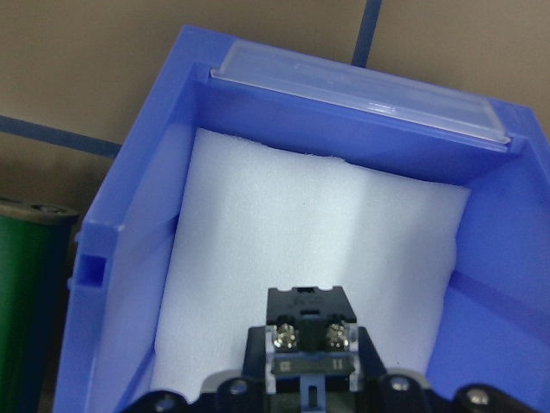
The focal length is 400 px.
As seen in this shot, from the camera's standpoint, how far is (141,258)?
18.1 centimetres

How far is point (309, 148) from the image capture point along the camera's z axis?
0.831 feet

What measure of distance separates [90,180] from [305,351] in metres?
0.201

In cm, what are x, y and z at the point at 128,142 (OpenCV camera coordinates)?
(-5.8, -2.5, 16.0)

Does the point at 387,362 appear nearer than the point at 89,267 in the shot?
No

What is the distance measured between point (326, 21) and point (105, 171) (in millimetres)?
177

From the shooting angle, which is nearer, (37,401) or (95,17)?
(37,401)

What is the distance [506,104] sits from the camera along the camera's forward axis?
0.236m

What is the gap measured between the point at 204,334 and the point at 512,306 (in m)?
0.180

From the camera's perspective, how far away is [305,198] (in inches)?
10.08

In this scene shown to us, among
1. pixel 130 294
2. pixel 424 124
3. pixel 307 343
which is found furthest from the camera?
pixel 424 124

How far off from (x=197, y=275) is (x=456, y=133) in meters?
0.174

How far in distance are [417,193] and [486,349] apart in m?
0.099

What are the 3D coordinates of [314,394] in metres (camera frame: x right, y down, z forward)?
(0.011, 0.054, 0.116)

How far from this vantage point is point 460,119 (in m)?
0.220

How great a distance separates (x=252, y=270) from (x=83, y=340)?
0.132 metres

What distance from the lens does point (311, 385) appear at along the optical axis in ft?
0.377

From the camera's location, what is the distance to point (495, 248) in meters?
0.230

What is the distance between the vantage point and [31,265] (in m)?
0.203

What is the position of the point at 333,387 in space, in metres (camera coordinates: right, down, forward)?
(0.017, 0.052, 0.115)

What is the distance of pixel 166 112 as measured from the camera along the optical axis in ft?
0.575

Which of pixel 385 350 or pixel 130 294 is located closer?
pixel 130 294

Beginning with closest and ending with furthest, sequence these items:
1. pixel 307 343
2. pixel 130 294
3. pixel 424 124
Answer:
pixel 307 343 < pixel 130 294 < pixel 424 124
